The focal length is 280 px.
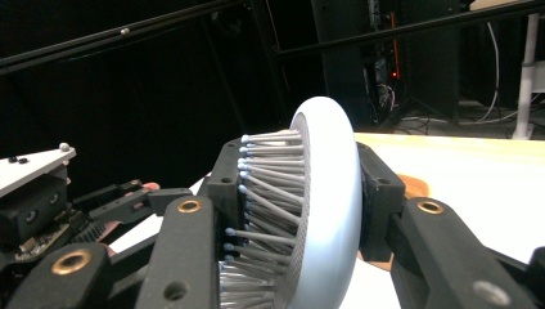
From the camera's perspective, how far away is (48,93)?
36.24 inches

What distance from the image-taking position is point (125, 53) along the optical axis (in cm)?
107.2

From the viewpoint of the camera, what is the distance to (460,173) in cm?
36.7

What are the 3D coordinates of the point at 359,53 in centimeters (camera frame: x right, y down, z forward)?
(47.6, -54.9, 151.8)

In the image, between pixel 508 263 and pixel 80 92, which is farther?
pixel 80 92

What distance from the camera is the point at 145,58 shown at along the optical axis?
3.718ft

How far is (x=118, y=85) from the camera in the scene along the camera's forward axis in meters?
1.070

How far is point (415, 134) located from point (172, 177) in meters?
1.420

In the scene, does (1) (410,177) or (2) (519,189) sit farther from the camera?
(2) (519,189)

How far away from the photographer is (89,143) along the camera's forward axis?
1027 mm

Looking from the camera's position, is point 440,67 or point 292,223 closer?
point 292,223

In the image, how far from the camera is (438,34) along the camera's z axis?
144.6 centimetres

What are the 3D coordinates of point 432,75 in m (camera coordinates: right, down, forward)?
(0.925, -0.455, 1.599)

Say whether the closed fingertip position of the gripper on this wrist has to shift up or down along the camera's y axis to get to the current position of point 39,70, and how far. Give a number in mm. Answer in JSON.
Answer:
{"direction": "up", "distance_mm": 278}

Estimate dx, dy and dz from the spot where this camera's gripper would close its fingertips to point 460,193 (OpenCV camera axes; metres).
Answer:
(0.218, 0.041, 0.221)

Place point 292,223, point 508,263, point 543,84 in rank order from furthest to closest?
point 543,84
point 292,223
point 508,263

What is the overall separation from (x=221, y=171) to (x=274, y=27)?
1.536 m

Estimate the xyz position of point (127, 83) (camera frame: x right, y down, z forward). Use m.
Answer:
(-0.566, -0.280, 1.093)

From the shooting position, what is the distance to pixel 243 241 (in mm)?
83

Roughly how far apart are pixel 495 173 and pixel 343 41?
0.962 meters

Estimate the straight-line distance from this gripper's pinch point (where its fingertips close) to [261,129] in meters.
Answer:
1.563

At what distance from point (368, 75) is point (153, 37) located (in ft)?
4.270

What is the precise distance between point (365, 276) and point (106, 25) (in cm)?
118.1

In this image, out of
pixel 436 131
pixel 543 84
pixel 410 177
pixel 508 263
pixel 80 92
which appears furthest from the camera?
pixel 436 131

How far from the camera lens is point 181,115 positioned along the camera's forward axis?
4.212ft

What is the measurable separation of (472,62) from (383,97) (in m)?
0.539

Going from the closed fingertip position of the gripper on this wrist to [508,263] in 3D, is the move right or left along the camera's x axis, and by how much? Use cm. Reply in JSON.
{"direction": "right", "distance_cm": 4.3}
